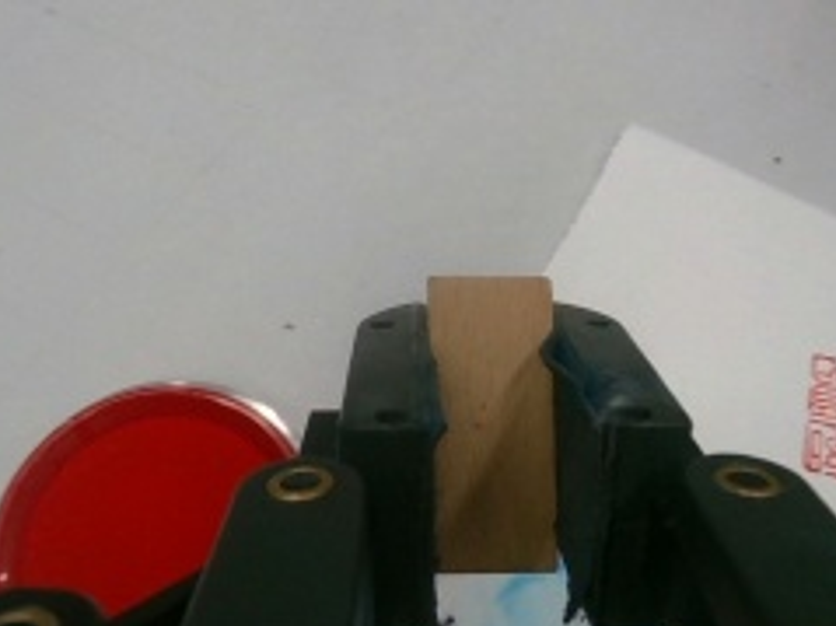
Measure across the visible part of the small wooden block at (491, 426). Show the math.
Actual size ≈ 4.0 cm
Edge pixels: (489, 276), (494, 570)
Size in pixels = √((494 − 489)² + (570 − 276)²) = 294 px
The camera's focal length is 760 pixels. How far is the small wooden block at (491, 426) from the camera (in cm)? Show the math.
Depth = focal length × actual size / size in pixels = 760 × 4.0 / 294 = 10.3 cm
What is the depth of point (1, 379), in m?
0.20
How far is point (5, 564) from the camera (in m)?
0.17
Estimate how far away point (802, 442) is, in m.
0.19
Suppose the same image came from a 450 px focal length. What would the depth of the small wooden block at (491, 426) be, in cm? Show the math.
Depth = focal length × actual size / size in pixels = 450 × 4.0 / 294 = 6.1 cm
